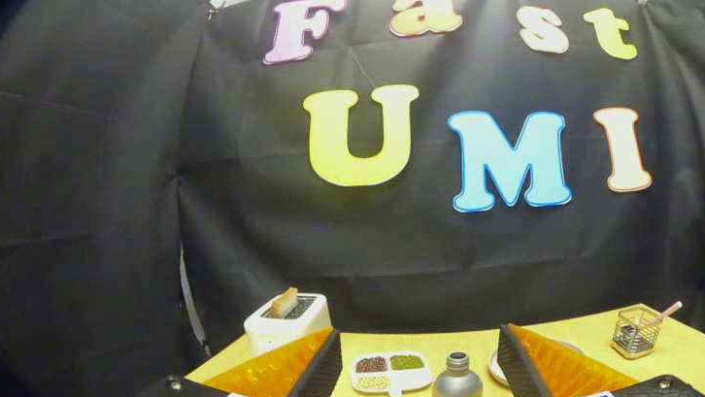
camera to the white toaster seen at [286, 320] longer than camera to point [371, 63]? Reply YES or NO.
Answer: NO
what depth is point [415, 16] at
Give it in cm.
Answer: approximately 83.4 centimetres
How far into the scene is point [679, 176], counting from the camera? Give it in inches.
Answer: approximately 23.6 inches
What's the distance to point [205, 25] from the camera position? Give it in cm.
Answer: approximately 96.1 centimetres
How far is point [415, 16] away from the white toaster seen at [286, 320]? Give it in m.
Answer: approximately 0.994 metres
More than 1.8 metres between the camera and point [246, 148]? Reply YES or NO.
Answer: NO
